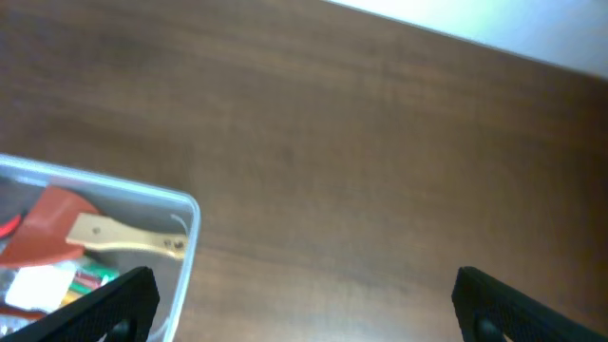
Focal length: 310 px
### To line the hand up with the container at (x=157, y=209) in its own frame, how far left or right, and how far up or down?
Go 0.182 meters to the left and 0.133 meters down.

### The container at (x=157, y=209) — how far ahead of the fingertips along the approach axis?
Something like 0.256 meters.

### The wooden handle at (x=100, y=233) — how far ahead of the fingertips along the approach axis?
Something like 0.205 meters.

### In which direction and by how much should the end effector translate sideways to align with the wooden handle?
Looks like 0.224 meters to the left.

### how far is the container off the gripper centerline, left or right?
That's 0.182 meters to the left.

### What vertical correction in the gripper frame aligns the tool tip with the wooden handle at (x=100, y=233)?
You'd move 0.133 meters down.

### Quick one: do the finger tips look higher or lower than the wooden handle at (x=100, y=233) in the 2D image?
The finger tips are lower in the 2D image.

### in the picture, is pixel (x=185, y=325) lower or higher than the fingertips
In the picture, pixel (x=185, y=325) appears lower than the fingertips.

